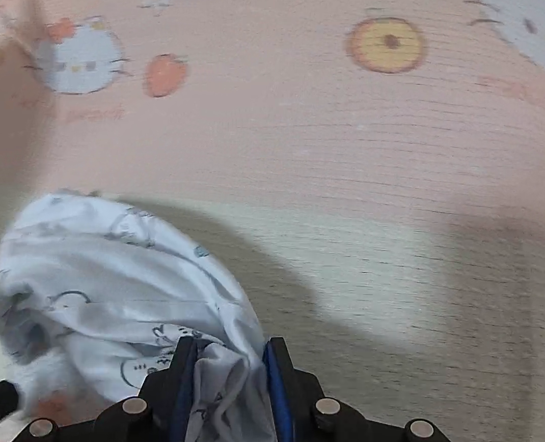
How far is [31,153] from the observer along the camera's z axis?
0.36 meters

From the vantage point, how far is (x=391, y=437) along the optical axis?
0.07m

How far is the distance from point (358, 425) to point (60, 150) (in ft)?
1.57

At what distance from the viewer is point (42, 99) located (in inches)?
14.87

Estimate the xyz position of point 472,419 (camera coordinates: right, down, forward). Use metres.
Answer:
(0.108, 0.095, 0.114)

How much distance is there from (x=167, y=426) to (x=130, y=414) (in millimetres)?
10

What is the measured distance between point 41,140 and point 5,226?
0.14m

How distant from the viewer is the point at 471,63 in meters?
0.20

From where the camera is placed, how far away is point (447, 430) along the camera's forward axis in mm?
115

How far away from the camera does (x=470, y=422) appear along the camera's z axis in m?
0.11

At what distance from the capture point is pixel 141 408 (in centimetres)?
6.7

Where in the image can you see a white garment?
[112, 298]

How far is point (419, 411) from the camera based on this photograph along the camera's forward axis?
0.13 meters

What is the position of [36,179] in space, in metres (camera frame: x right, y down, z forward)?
(-0.336, -0.072, 0.362)

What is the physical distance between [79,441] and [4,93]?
1.680 ft
